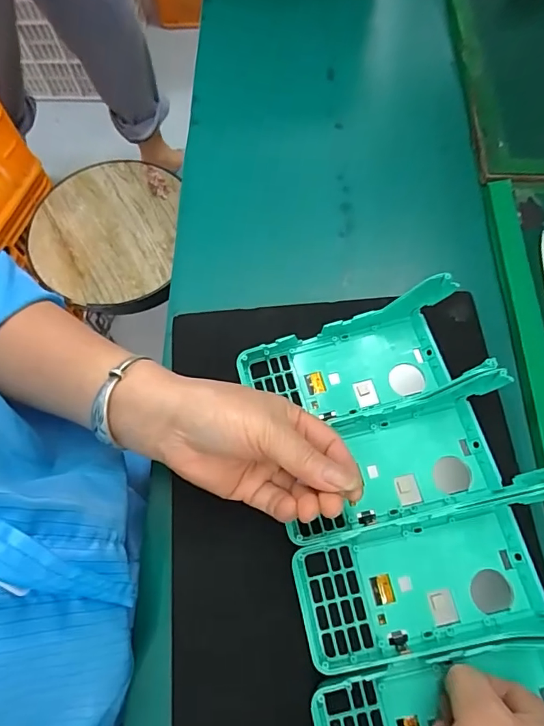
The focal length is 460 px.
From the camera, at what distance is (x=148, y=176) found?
786mm

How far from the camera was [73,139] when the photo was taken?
1.550 metres

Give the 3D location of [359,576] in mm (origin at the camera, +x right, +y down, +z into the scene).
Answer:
(59, 143, 307)

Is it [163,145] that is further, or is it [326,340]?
[163,145]

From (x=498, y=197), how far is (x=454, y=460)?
0.249 m

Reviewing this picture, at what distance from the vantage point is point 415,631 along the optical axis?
0.294 meters

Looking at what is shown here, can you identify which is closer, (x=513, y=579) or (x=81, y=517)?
(x=81, y=517)

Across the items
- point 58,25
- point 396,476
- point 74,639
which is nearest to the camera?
point 74,639

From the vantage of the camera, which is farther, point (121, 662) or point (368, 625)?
point (368, 625)

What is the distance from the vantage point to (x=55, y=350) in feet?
0.940

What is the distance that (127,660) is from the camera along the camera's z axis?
0.771 ft

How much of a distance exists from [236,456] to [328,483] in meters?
0.055

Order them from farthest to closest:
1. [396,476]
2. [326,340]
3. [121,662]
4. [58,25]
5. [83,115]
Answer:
[83,115] > [58,25] > [326,340] > [396,476] > [121,662]

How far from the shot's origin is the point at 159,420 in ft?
0.889

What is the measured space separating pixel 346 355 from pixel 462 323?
102 mm

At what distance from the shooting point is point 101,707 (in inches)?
8.83

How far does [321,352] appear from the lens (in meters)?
0.365

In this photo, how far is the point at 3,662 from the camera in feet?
0.592

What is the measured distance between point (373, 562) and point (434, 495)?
64mm

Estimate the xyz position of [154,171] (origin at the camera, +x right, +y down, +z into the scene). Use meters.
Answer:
(-0.202, -0.330, 0.788)

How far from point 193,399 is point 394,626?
0.641 feet

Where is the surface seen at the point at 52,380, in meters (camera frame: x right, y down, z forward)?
(-0.137, 0.011, 0.286)

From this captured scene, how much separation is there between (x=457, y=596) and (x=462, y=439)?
10.5cm
